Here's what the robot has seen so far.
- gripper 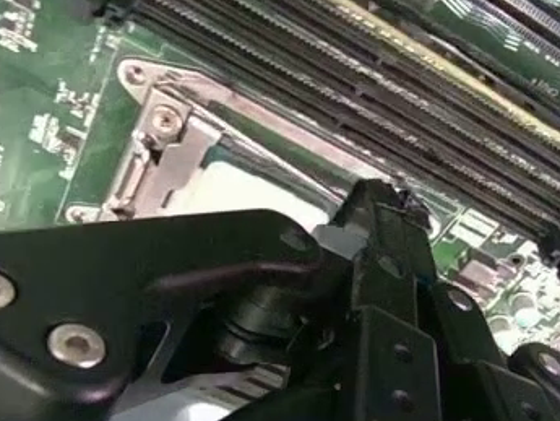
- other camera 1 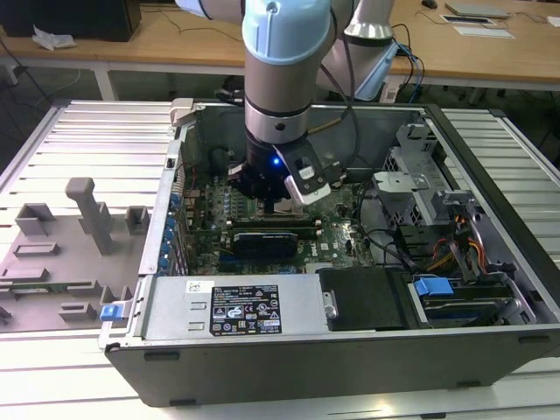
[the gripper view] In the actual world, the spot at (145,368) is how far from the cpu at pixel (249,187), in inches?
4.0 in.
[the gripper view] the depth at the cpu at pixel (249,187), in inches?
7.4 in.
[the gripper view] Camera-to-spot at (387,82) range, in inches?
6.7 in.
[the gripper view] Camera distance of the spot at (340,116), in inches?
6.9 in.
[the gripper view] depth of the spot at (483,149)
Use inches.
6.9 in.
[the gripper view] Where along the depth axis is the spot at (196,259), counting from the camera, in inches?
3.7 in.
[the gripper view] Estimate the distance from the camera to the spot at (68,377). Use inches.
2.6 in.
